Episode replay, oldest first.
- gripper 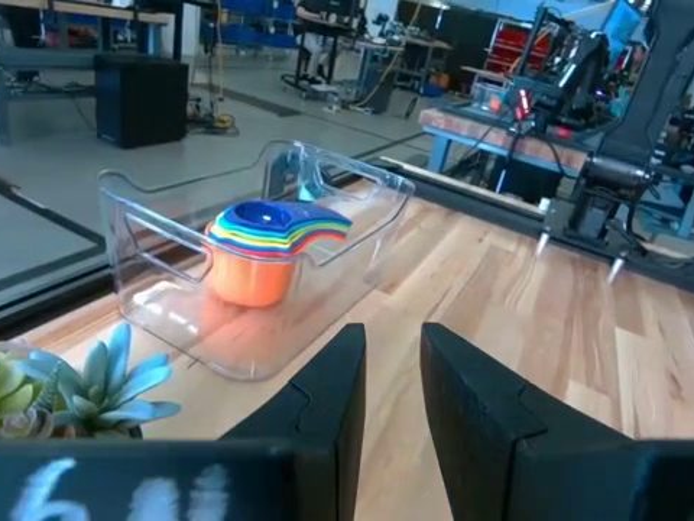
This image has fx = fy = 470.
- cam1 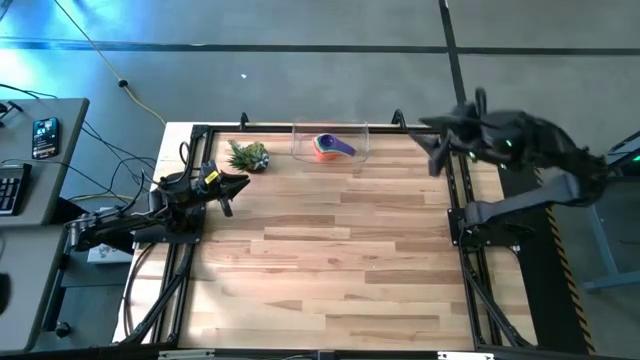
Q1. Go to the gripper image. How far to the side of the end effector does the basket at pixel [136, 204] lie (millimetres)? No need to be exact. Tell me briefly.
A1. Best guess: 150 mm left.

